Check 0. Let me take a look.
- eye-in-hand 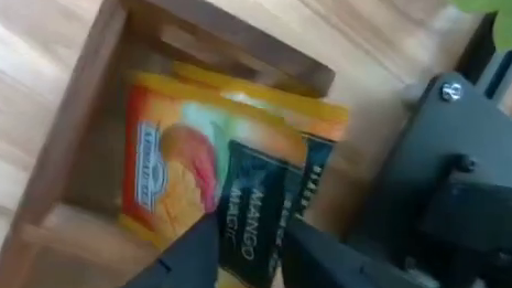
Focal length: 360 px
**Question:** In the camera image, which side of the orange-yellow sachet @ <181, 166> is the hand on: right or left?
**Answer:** right

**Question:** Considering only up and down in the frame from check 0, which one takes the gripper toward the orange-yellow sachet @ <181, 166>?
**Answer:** up

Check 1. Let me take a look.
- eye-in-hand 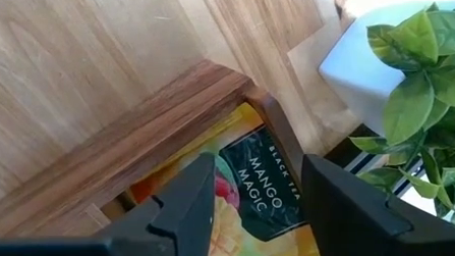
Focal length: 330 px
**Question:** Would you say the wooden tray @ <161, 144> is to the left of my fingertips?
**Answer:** Yes

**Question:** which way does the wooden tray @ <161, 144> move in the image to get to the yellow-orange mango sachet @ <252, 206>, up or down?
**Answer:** down

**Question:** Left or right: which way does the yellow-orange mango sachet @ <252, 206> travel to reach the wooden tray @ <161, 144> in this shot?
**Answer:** left

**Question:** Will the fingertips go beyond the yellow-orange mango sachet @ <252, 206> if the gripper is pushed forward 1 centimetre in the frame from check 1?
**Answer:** No

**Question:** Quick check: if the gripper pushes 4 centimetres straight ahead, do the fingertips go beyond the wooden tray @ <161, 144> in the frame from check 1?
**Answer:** Yes

